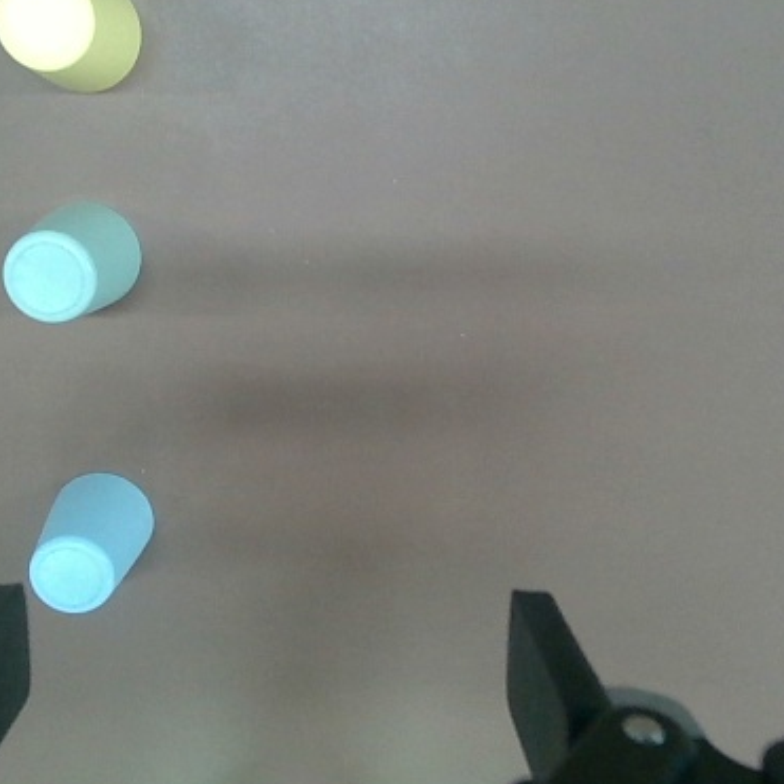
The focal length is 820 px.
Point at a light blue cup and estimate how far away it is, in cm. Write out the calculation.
Pixel: (94, 542)
Edges: (57, 610), (123, 478)
Size in the image = √((123 - 57)² + (610 - 478)²) = 148 px
True size ≈ 10.3 cm
Distance from the camera = focal length × true size / size in the image = 820 × 10.3 / 148 = 57.1 cm
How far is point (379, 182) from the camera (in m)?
0.562
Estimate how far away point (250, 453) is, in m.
0.607
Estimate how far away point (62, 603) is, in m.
0.541
